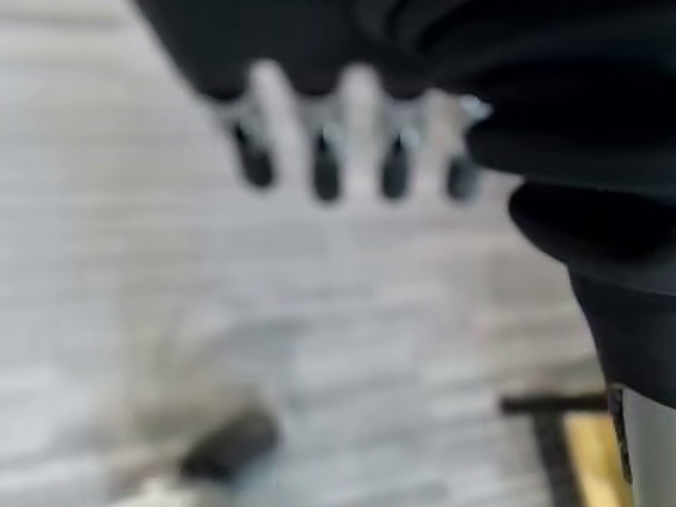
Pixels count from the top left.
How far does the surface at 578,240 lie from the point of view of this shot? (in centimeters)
Approximately 8.3 centimeters
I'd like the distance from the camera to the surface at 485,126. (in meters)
Approximately 0.086 meters
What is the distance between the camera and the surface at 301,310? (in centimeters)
Approximately 60.1 centimeters
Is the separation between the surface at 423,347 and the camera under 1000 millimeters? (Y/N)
Y
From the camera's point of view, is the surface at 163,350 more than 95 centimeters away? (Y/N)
N
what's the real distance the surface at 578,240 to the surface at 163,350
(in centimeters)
Approximately 54.4 centimeters
